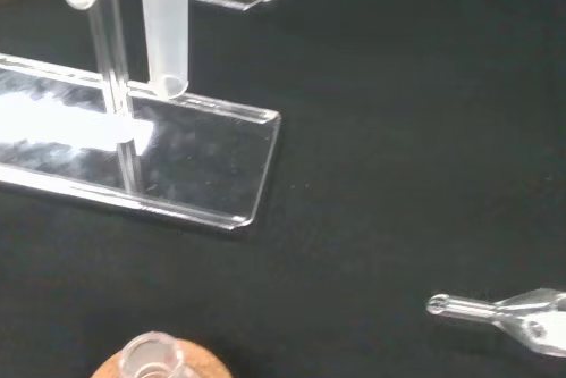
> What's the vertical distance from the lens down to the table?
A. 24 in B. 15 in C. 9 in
B
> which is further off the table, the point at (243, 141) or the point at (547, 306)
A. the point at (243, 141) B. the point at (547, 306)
B
